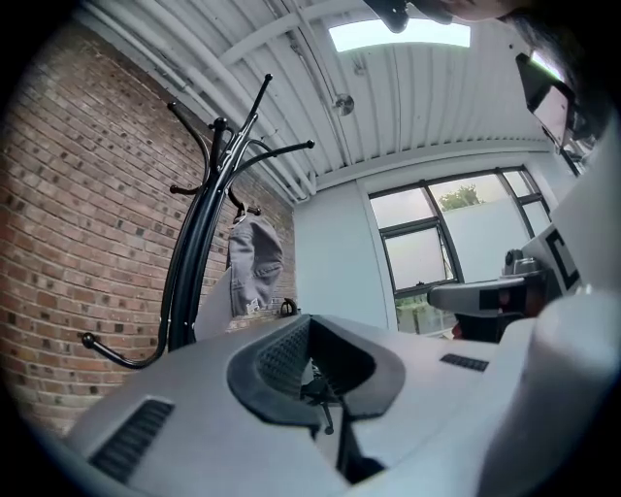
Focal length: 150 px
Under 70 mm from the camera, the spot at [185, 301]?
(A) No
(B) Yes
(A)
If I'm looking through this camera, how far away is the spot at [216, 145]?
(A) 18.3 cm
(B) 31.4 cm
(A)
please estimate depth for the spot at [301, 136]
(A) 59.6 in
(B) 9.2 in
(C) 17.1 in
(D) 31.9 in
(A)
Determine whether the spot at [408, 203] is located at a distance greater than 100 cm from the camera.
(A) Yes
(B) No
(A)
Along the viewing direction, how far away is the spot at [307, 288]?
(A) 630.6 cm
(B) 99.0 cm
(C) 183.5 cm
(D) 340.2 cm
(C)
